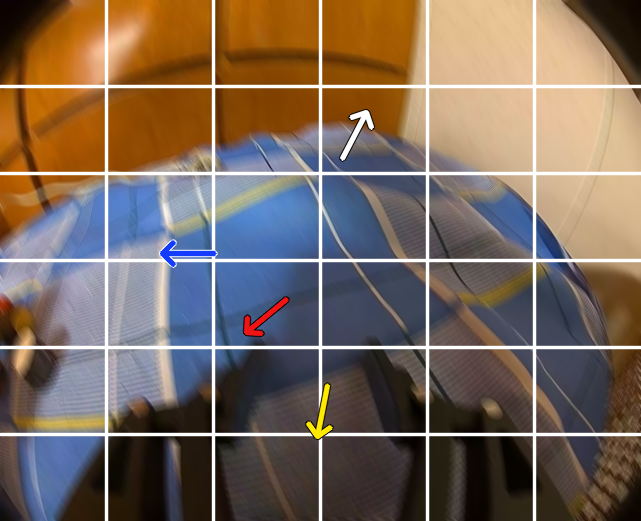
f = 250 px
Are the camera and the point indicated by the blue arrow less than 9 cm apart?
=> No
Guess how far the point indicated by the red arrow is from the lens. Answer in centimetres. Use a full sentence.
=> The camera sees the point indicated by the red arrow at a depth of 13.0 cm.
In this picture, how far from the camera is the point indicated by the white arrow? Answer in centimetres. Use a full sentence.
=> The photo places the point indicated by the white arrow at a depth of 42.0 cm.
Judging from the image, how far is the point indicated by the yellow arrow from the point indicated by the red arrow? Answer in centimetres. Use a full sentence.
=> Going straight from the point indicated by the yellow arrow to the point indicated by the red arrow covers 6.7 cm.
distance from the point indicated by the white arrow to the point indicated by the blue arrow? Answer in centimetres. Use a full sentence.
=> Between the point indicated by the white arrow and the point indicated by the blue arrow, the distance is 47.1 cm.
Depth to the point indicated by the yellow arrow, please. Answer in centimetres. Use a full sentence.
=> Looking through the camera, the point indicated by the yellow arrow is about 9.4 cm away.
